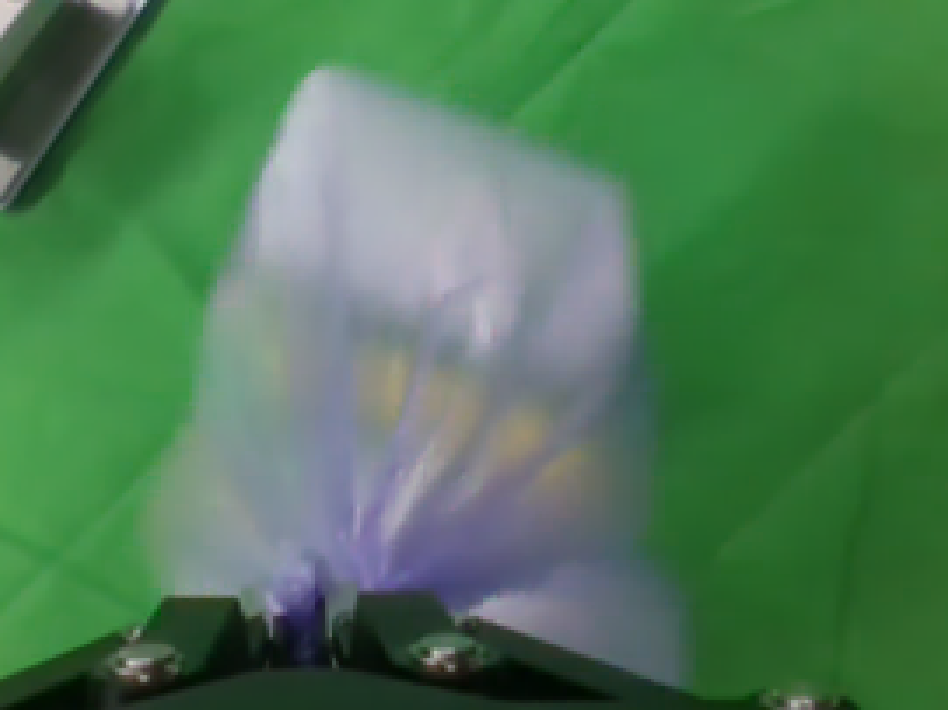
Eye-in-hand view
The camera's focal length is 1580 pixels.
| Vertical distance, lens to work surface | 63.6 centimetres. |
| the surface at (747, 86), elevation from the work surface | 0.0 centimetres. |
